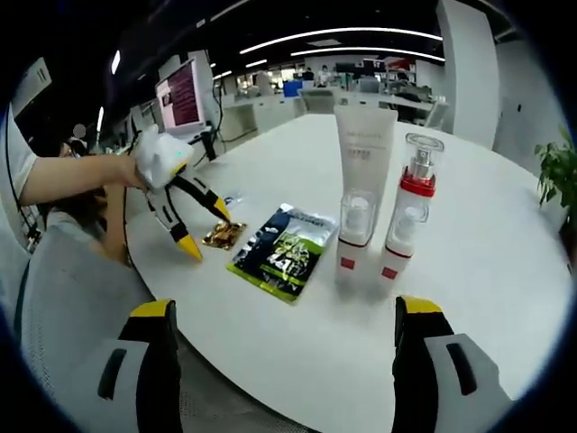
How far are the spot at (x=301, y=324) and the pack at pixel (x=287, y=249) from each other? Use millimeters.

approximately 114 millimeters

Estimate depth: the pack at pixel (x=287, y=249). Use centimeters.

approximately 27.6 centimeters

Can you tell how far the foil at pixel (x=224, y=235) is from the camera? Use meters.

approximately 0.322 meters

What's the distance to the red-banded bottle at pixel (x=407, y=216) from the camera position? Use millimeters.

approximately 130 millimeters

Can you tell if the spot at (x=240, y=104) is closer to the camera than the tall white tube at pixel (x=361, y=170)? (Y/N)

N

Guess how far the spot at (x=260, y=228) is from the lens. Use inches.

approximately 12.7 inches

